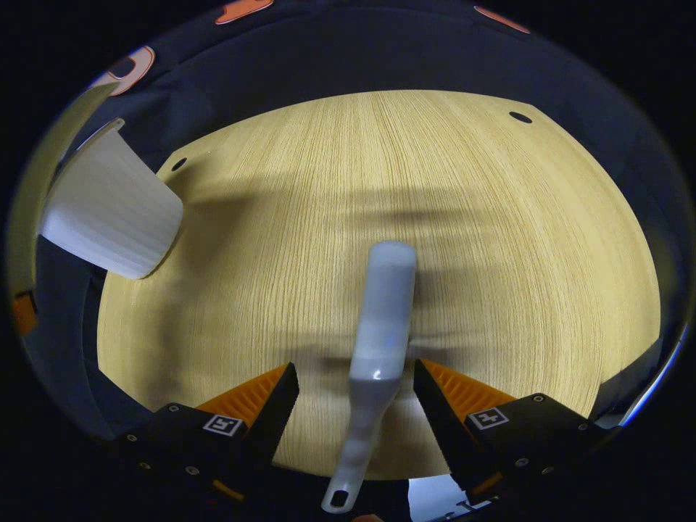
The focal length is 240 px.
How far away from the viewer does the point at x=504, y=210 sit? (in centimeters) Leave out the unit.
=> 19.2
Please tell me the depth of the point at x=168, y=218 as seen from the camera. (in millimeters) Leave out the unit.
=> 235
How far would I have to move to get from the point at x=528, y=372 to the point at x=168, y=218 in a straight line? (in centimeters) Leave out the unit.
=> 43.6
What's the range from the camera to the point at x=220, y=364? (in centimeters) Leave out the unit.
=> 17.4
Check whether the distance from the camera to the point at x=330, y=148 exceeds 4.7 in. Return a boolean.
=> true
